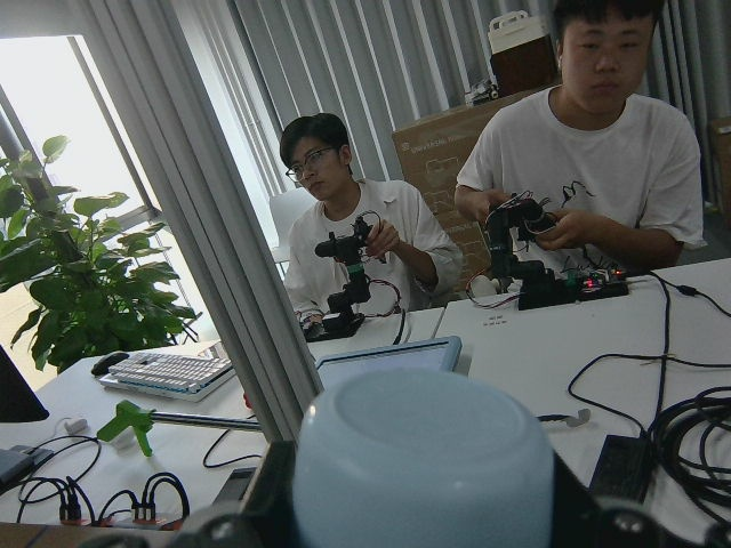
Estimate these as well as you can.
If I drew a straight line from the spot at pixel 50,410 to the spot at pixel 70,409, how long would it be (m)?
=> 0.075 meters
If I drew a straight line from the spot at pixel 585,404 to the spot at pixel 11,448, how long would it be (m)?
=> 1.183 meters
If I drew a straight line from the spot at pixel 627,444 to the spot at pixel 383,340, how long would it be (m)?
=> 0.566 meters
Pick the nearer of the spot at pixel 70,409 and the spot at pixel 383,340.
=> the spot at pixel 383,340
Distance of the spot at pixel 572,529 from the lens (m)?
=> 0.116 meters
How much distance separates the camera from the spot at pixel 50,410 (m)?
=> 1.335 meters
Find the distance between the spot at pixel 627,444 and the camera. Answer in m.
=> 0.601 meters
